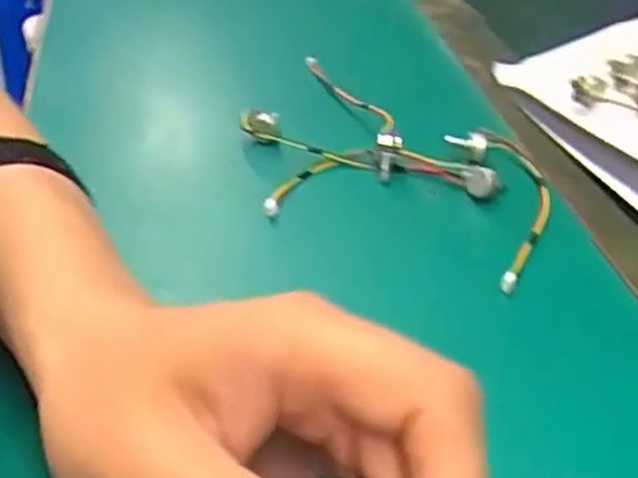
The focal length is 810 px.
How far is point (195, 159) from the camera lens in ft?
2.999

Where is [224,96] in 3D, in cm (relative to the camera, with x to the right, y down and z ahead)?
(-10.1, -15.3, 87.4)

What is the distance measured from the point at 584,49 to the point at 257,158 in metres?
0.384

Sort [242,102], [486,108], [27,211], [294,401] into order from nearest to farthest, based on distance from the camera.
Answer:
1. [294,401]
2. [27,211]
3. [486,108]
4. [242,102]

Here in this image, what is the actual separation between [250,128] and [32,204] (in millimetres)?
222

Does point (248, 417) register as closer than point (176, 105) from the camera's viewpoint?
Yes

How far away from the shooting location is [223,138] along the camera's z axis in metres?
0.888

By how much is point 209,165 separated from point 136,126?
0.094 m

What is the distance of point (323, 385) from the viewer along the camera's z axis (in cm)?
18.0

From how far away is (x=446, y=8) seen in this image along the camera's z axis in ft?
2.329

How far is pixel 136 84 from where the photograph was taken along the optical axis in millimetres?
899

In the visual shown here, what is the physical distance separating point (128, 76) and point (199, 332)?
2.438ft

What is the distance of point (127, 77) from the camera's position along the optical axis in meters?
0.897

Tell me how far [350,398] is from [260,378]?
0.86 inches

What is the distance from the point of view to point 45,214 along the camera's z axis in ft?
0.953

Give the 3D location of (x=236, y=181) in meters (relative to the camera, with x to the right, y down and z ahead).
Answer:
(-0.091, -0.063, 0.900)

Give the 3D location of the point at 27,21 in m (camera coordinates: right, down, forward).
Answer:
(-0.564, -0.423, 1.604)

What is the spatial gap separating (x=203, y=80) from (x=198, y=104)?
0.027 m

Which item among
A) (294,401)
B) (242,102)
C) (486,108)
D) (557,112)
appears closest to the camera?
(294,401)

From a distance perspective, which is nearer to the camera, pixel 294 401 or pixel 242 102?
pixel 294 401

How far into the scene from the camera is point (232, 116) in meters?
0.875

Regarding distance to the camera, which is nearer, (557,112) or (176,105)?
(557,112)

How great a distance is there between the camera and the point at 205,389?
19.1 cm
